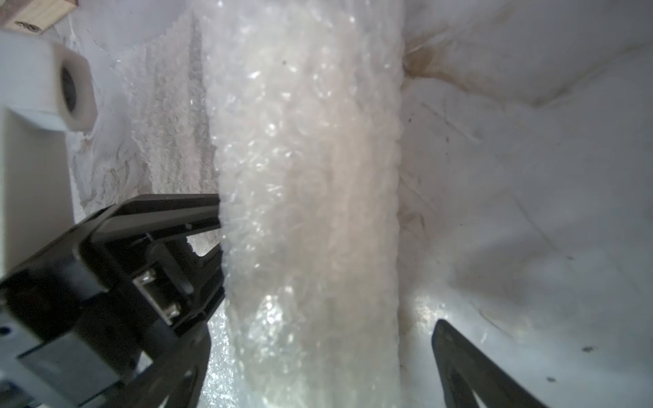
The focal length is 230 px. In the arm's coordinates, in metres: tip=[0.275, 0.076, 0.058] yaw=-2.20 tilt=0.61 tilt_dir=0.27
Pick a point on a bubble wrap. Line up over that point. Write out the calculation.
Bubble wrap: pixel (302, 63)
Spot straight below the gripper: (362, 287)
Gap right in the picture ≈ -0.001 m
Gap up in the picture ≈ 0.095 m
Picture right, in the arm's axes = (cos(yaw), sin(yaw)) = (cos(-2.20), sin(-2.20)) = (-0.589, -0.808)
Picture up, in the arm's axes = (-sin(yaw), cos(yaw)) = (0.808, -0.589)
Move = gap right × picture right + gap up × picture up = -0.001 × (-0.589, -0.808) + 0.095 × (0.808, -0.589) = (0.077, -0.055) m
Goal = tip + move = (0.275, 0.076) + (0.077, -0.055) = (0.352, 0.021) m
Distance to move = √(0.077² + (-0.055)²) = 0.095 m
Lined up before moving (within 0.02 m)? 0.095 ≥ 0.02, so no
